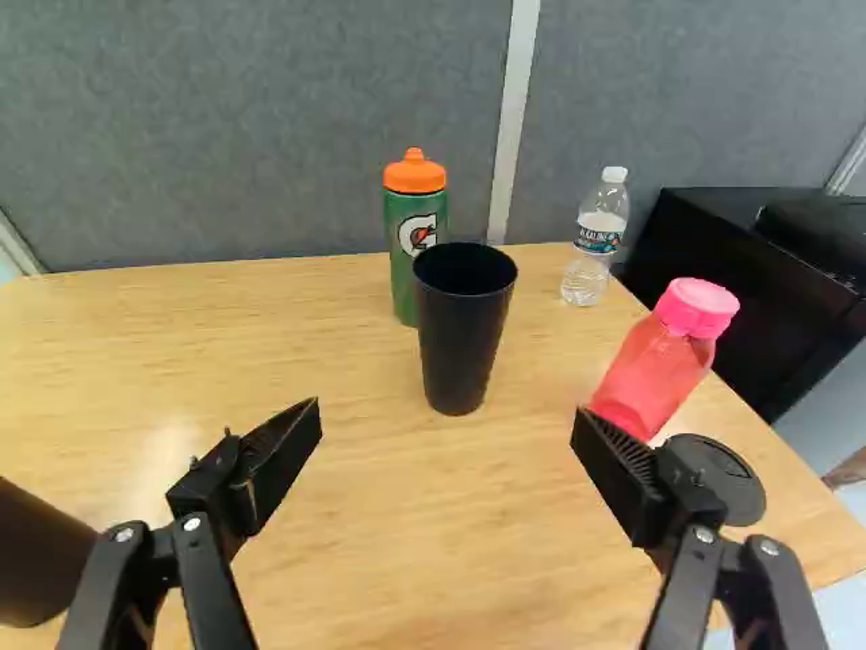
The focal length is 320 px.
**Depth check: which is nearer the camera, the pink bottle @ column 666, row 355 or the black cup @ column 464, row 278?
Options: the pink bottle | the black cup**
the pink bottle

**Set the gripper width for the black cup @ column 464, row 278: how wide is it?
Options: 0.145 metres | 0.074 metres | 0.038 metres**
0.074 metres

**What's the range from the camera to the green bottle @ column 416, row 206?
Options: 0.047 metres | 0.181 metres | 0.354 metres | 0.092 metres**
0.354 metres

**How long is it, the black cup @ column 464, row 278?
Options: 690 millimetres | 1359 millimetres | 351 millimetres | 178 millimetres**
178 millimetres

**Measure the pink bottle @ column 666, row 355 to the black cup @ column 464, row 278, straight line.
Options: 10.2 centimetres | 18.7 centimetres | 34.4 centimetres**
18.7 centimetres

